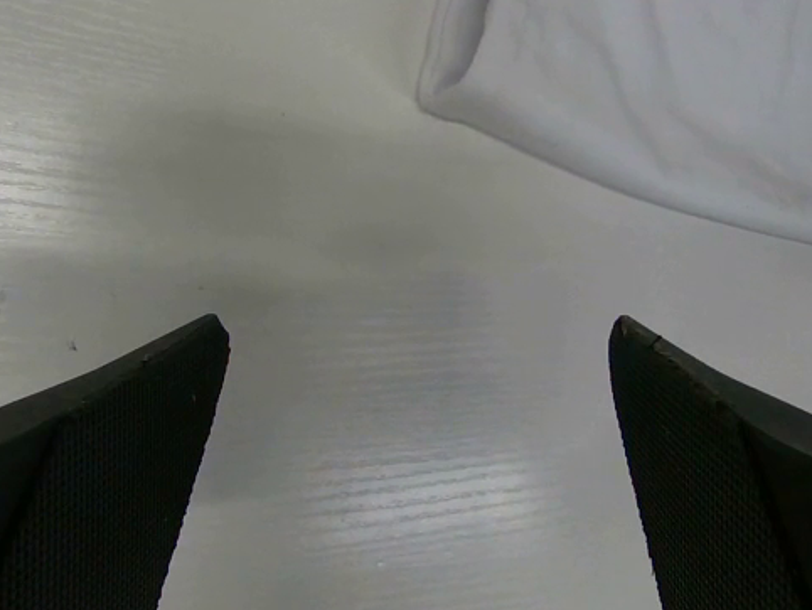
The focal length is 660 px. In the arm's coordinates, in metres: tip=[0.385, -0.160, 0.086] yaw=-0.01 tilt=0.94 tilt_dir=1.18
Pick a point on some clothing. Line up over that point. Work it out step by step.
Clothing: at (708, 27)
Where the gripper would land: (319, 294)
Gap right in the image ≈ 0.164 m
Gap up in the image ≈ 0.108 m
Image right, in the arm's axes = (cos(yaw), sin(yaw)) = (cos(-0.01), sin(-0.01)) = (1.000, -0.010)
Image up, in the arm's axes = (-sin(yaw), cos(yaw)) = (0.010, 1.000)
Move = gap right * image right + gap up * image up = 0.164 * (1.000, -0.010) + 0.108 * (0.010, 1.000) = (0.165, 0.106) m
Goal = tip + move = (0.385, -0.160) + (0.165, 0.106) = (0.550, -0.054) m
Length of the move = sqrt(0.165^2 + 0.106^2) = 0.196 m
Lined up before the move (within 0.02 m)? 0.196 >= 0.02, so no
